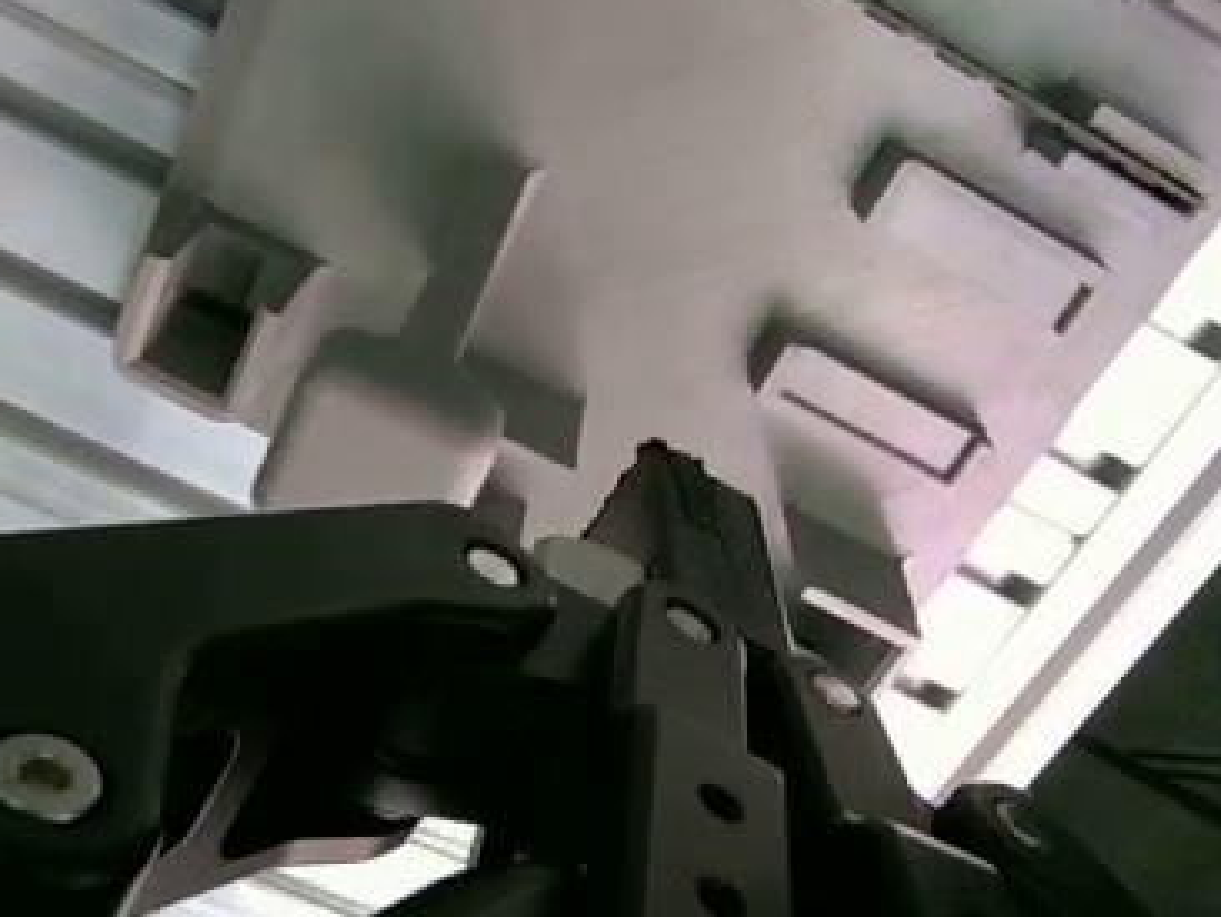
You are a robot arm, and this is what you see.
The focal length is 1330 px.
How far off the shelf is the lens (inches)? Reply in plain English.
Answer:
It's 12.1 inches up.
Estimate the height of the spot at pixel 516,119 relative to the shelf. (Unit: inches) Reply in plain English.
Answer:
Its height is 0.0 inches.
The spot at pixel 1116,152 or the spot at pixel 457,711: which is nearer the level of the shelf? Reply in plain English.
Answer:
It's the spot at pixel 1116,152.
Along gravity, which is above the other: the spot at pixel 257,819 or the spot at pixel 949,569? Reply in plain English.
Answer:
It's the spot at pixel 257,819.
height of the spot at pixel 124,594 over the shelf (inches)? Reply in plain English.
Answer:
It's 9.1 inches up.
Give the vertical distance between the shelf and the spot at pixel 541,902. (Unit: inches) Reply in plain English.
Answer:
Its height is 9.5 inches.
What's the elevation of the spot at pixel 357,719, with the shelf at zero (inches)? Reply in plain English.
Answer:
Its height is 8.5 inches.
